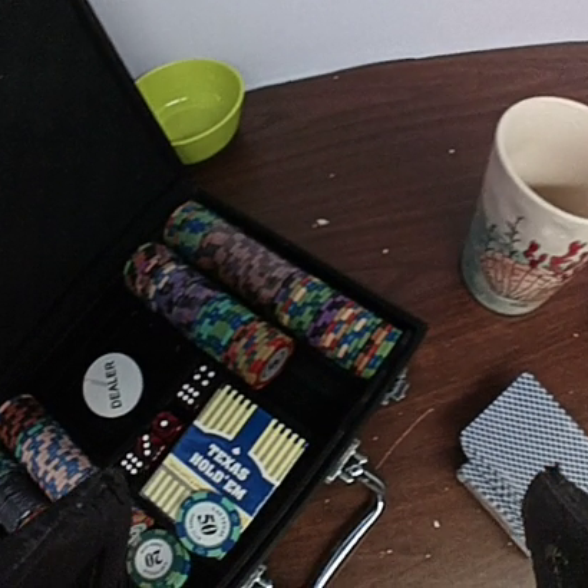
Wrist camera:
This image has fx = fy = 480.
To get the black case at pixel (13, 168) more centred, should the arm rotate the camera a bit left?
Yes
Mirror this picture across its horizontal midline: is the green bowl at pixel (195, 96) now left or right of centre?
Left
